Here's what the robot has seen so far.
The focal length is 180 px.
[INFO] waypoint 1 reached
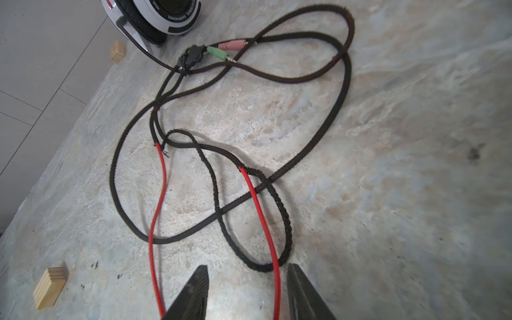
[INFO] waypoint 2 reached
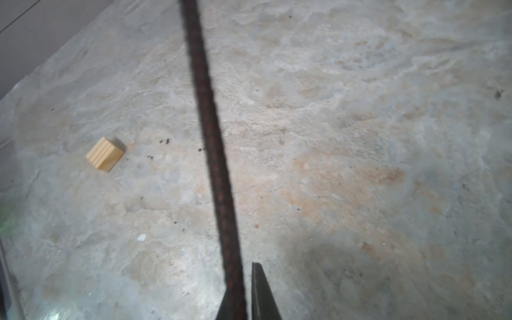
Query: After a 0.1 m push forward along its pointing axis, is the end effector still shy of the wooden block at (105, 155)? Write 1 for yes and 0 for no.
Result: 1
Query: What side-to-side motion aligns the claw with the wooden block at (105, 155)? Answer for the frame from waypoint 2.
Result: 0.164 m left
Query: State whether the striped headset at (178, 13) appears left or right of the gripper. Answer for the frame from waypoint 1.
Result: Left
